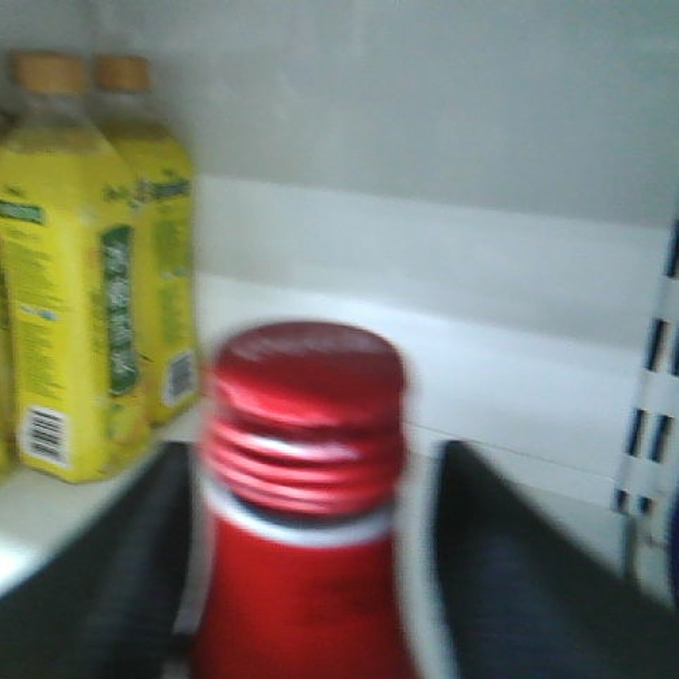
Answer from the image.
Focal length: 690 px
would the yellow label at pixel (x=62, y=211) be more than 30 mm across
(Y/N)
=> Y
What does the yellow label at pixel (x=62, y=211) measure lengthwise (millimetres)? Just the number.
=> 173
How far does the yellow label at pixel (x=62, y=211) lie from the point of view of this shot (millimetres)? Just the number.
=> 333
